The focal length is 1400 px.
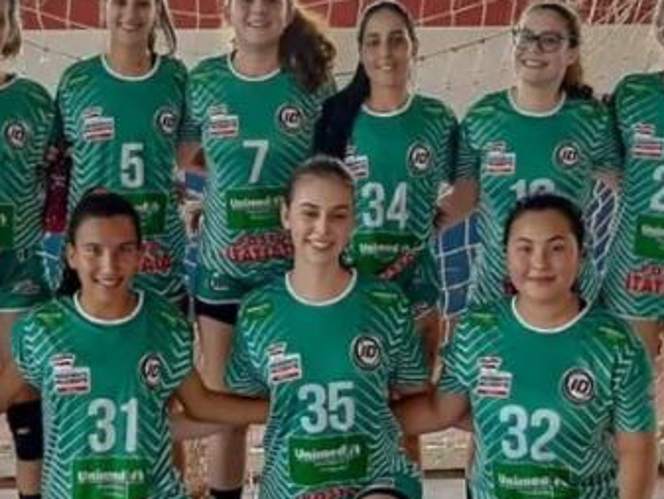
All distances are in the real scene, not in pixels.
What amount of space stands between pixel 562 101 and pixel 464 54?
354 cm

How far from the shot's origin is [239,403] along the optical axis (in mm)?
2760

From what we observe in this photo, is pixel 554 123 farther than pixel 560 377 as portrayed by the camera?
Yes

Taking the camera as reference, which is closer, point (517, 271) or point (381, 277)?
point (517, 271)

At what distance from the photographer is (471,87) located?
21.6 ft

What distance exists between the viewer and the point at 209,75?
10.4 feet

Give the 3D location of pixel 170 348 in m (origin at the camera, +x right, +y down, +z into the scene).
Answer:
(-0.31, 0.19, 2.71)

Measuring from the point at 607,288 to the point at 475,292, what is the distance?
306 millimetres

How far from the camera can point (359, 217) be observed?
313cm

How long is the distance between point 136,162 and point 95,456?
75 cm

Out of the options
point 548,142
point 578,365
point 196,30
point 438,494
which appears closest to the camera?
point 578,365

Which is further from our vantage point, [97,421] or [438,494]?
[438,494]

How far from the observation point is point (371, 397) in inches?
107

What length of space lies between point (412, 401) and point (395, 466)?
13 centimetres

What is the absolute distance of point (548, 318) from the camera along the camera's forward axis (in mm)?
2628

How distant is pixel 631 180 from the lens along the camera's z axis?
10.4 feet

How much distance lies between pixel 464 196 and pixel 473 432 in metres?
0.71

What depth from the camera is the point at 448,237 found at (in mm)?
6419

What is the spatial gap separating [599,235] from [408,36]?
1918 mm

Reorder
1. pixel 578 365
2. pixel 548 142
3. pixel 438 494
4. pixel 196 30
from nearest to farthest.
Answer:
pixel 578 365 → pixel 548 142 → pixel 438 494 → pixel 196 30

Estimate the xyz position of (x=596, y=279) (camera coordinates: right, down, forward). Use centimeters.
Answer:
(63, 7, 334)

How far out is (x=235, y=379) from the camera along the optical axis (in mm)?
2772

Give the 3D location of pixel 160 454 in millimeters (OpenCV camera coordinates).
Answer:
(-332, 396, 2692)
